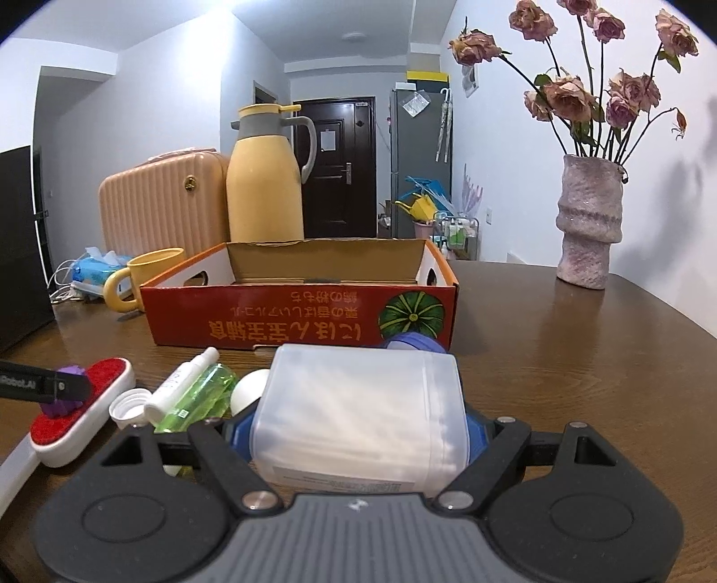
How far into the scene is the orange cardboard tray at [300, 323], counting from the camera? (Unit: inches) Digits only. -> 12.0
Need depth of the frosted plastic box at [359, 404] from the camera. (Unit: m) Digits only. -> 0.117
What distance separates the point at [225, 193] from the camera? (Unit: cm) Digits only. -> 54.6
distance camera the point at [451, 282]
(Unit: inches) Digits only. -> 11.5
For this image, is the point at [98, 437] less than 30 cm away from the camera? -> yes
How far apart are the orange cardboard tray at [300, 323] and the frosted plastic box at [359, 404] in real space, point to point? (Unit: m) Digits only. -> 0.198
